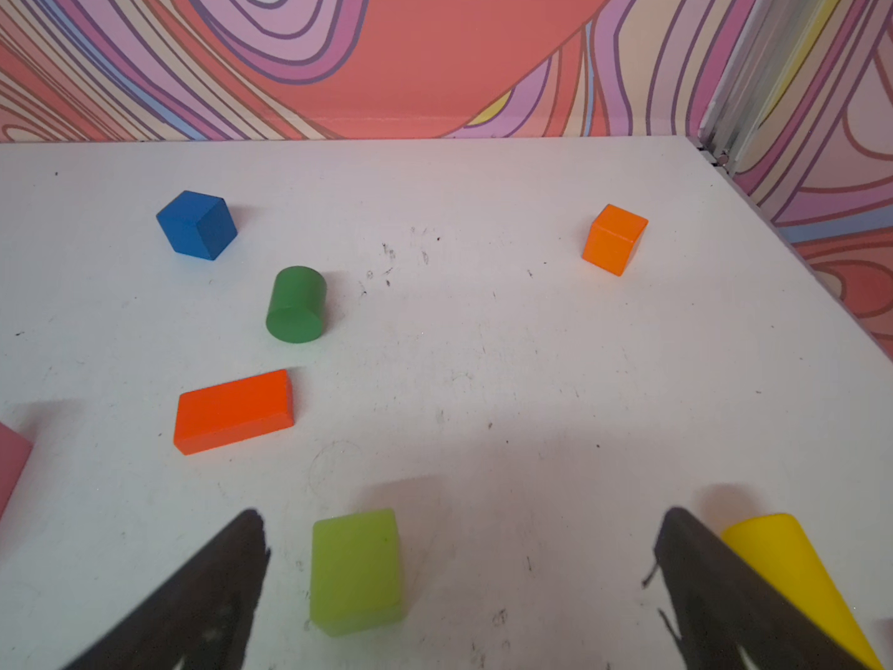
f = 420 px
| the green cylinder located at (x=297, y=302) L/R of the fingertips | left |
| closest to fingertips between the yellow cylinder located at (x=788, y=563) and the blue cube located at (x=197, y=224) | yellow cylinder |
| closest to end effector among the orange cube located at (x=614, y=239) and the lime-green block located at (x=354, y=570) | lime-green block |
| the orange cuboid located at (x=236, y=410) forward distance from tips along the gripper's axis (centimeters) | 9.6 |
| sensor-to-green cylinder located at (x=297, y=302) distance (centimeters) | 23.2 |
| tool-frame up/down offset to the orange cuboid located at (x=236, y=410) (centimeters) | 5.0 down |
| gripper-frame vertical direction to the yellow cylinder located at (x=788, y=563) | down |
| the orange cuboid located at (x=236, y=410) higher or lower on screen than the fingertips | higher |
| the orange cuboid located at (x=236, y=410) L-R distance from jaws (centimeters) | 11.0 to the left |
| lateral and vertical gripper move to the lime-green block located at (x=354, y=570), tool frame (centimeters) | 3.8 to the left and 5.9 down |
